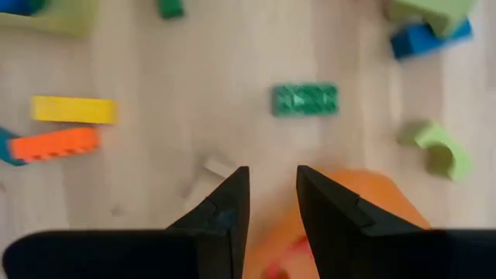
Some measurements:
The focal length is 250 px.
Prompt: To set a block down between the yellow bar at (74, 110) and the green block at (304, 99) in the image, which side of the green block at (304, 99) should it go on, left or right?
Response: left

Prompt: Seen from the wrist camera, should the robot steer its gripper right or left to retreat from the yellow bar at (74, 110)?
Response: right

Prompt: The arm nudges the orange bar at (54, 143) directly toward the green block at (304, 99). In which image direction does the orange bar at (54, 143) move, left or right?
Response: right

